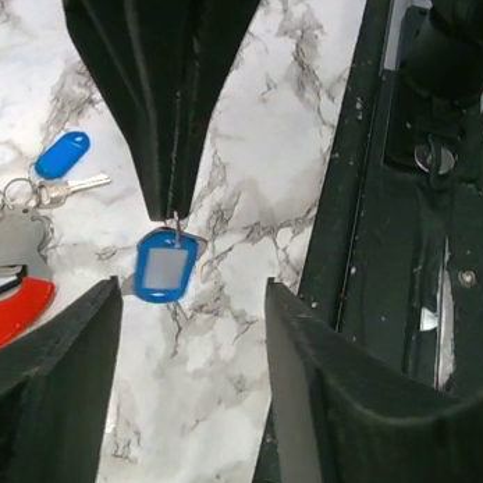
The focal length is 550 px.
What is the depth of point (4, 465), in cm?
6.9
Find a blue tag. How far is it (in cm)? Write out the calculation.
Pixel: (70, 148)
Edges: (41, 176), (84, 133)
Size in the image = √((84 − 41)² + (176 − 133)²) = 61 px
Real size ≈ 4.6 cm
Depth = focal length × real size / size in the image = 550 × 4.6 / 61 = 41.5 cm
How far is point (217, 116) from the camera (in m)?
0.423
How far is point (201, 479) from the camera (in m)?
0.281
